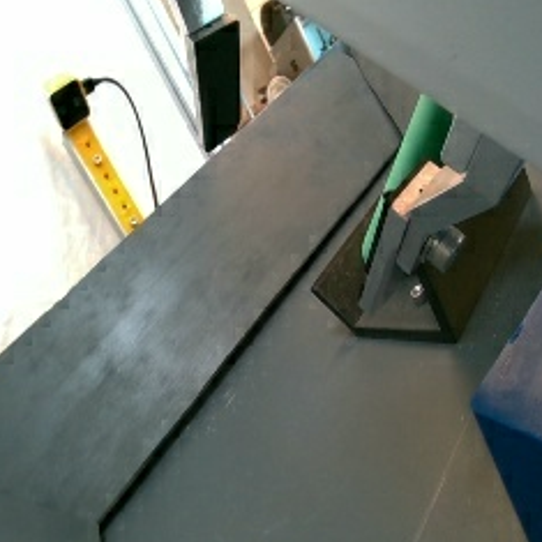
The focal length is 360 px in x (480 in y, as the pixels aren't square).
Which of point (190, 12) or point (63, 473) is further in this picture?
point (63, 473)

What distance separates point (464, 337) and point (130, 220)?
0.454 m

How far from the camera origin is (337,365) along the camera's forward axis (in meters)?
0.259

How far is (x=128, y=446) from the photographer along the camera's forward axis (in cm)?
33.6

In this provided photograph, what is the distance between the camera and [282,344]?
0.338 m

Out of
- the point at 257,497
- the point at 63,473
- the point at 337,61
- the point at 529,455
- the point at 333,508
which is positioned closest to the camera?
the point at 529,455

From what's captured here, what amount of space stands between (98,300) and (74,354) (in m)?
0.053

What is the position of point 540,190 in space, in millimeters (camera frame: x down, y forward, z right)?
(-41, 246, 183)

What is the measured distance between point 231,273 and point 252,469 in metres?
0.212

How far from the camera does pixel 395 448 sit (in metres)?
0.178

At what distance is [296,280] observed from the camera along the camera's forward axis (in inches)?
16.88

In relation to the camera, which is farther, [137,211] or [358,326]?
[137,211]

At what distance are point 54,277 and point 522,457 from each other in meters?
0.543

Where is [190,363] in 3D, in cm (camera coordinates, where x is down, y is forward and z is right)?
(7.2, 37.2, -8.4)

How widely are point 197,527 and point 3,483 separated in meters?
0.219

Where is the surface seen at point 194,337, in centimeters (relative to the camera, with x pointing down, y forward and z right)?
(5.4, 38.6, -8.2)

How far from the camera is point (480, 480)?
0.142 meters

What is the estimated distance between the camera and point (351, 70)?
2.030 ft

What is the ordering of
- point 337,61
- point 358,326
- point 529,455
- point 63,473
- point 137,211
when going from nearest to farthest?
point 529,455, point 358,326, point 63,473, point 137,211, point 337,61

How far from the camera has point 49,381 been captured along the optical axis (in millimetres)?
370

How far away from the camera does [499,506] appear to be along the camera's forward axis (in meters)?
0.132

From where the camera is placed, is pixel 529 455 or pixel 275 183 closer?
pixel 529 455

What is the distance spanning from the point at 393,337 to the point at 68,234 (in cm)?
46.9
